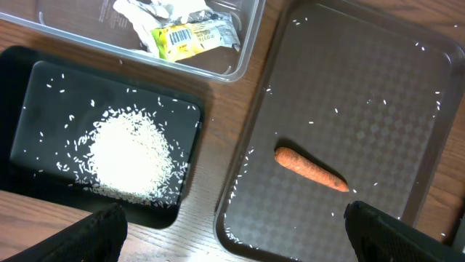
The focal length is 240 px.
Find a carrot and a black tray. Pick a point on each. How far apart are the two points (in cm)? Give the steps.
Carrot: pixel (289, 159), depth ~ 33.3 cm
Black tray: pixel (38, 108), depth ~ 33.7 cm
Gap across the image ~ 36.9 cm
Depth gap = 33.7 - 33.3 = 0.4 cm
Straight-line distance = sqrt(gap across the image**2 + depth gap**2) = sqrt(36.9**2 + 0.4**2) = 36.9 cm
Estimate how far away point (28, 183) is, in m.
0.334
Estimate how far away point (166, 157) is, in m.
0.350
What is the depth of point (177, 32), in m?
0.290
